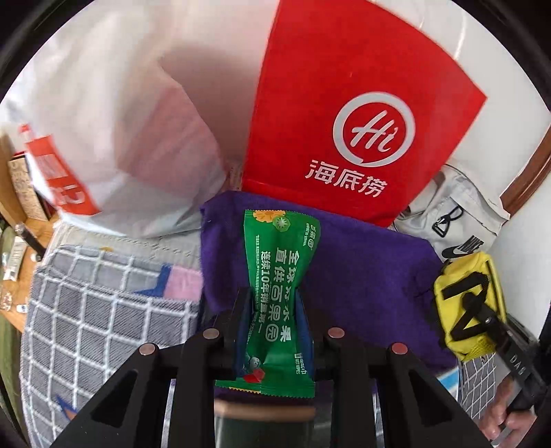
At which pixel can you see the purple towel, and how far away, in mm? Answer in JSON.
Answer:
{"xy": [362, 262], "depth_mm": 272}

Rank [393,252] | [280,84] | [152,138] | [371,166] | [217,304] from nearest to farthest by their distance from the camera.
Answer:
[152,138] < [280,84] < [217,304] < [371,166] < [393,252]

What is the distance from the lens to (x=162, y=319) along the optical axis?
7.10 inches

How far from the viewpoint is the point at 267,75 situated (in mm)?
132

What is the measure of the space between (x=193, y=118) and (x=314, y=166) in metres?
0.13

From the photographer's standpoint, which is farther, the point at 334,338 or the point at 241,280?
the point at 241,280

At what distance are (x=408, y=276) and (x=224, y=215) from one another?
0.28 m

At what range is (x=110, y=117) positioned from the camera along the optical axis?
0.08 meters

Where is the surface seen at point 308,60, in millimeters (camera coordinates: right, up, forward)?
(28, 137, 117)

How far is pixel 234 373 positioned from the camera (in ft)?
0.22

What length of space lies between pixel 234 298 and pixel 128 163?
0.488ft

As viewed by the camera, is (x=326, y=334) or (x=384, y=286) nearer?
(x=326, y=334)

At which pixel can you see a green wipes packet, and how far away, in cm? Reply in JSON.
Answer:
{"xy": [279, 272], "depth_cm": 12.1}

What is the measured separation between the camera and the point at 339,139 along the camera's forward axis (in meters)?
0.18

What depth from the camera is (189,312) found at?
0.19 m

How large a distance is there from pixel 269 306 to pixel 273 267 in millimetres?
23

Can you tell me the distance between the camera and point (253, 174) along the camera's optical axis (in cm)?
22.9

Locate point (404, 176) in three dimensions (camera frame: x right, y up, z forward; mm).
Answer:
(154, 73, 204)

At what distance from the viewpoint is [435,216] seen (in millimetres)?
266
